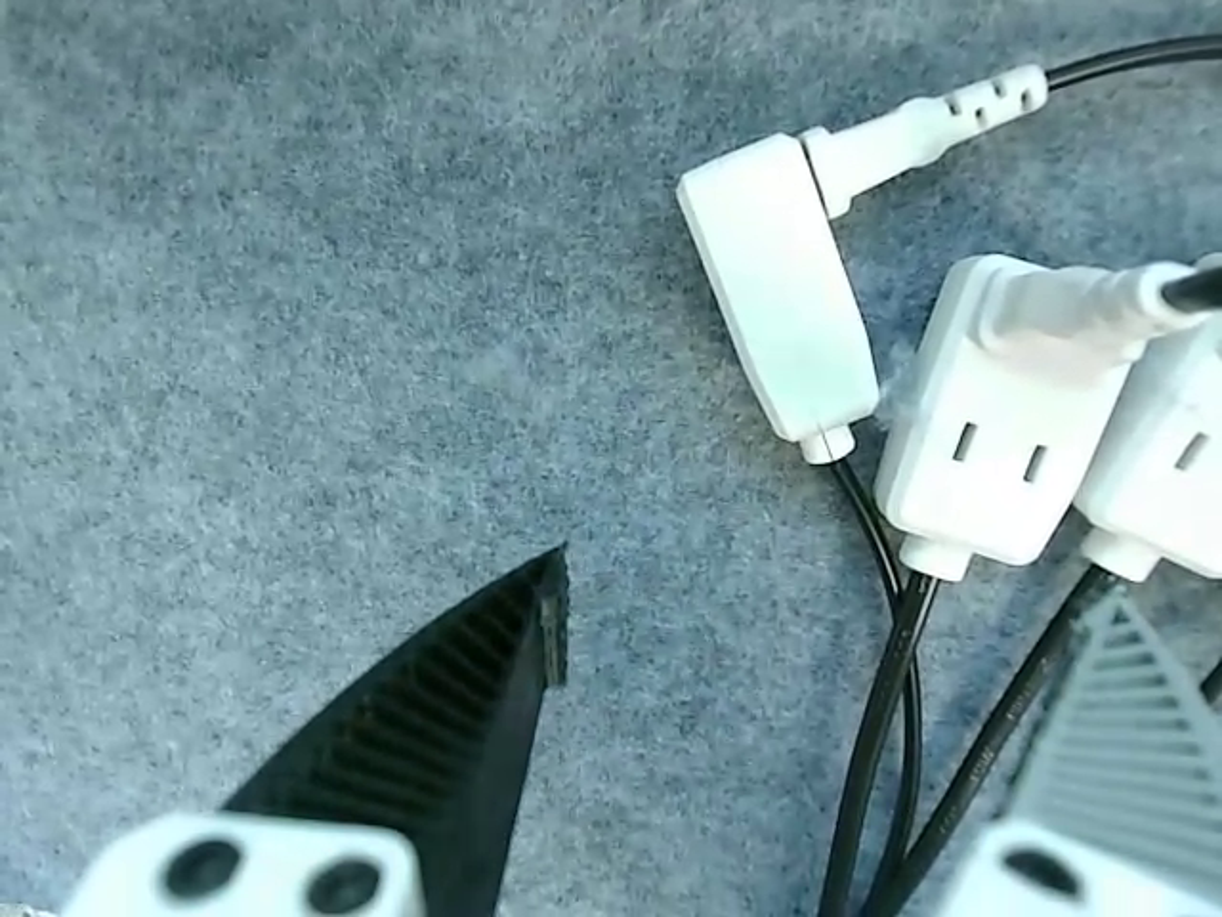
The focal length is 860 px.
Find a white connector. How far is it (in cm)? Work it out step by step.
Location: (927, 115)
Opposite edges: (816, 176), (1046, 96)
Size in the image = sqrt((1046 - 816)**2 + (176 - 96)**2) = 244 px
Physical size ~ 4.3 cm
Distance = focal length * physical size / size in the image = 860 * 4.3 / 244 = 15.2 cm
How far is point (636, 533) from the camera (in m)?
0.20
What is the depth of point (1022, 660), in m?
0.18
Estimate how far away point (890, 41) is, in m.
0.17
